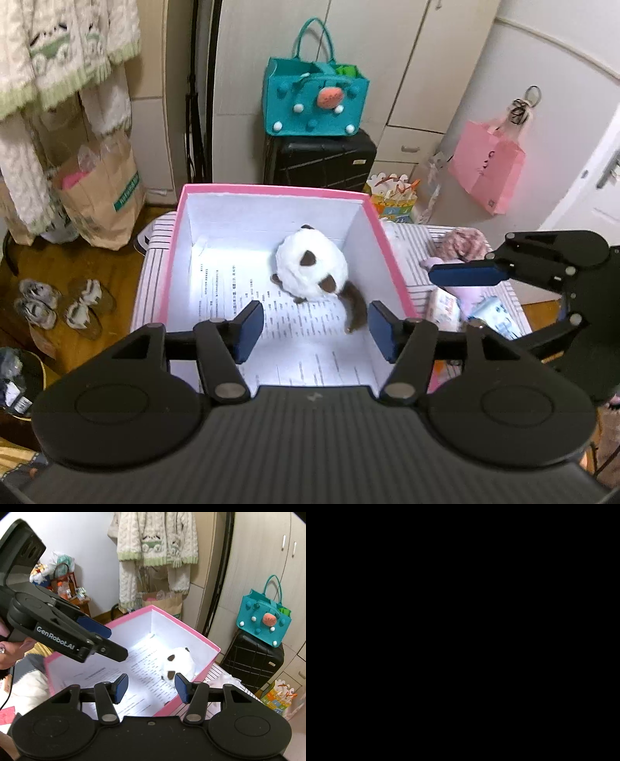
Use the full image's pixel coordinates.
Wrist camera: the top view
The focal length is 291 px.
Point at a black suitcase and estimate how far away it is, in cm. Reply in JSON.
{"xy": [321, 158], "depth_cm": 85.2}
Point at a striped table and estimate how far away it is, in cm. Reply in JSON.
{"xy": [156, 249], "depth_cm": 33.4}
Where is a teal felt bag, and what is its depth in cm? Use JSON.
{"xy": [315, 105], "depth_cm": 74.8}
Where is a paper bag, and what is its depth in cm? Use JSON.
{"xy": [105, 194], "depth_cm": 72.1}
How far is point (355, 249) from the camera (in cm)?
33.6
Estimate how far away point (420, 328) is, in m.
0.094
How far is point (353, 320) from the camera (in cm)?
31.9
